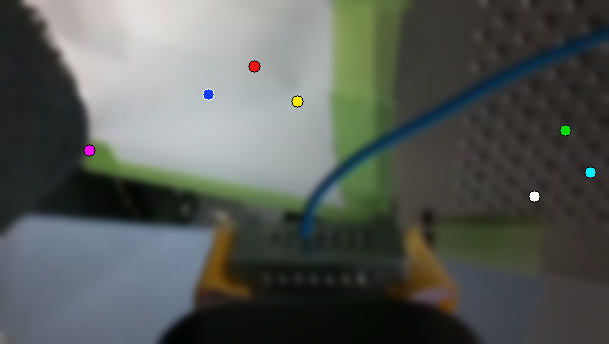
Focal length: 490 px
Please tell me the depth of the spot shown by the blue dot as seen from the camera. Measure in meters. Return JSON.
{"value_m": 0.382}
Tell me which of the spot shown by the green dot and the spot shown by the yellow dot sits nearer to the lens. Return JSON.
{"value": "spot shown by the green dot"}
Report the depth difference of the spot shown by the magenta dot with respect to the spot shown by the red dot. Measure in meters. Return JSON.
{"value_m": 0.161}
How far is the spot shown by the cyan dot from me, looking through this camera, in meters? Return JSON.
{"value_m": 0.307}
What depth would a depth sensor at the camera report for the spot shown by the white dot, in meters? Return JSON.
{"value_m": 0.335}
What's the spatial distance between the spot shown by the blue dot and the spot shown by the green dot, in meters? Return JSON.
{"value_m": 0.247}
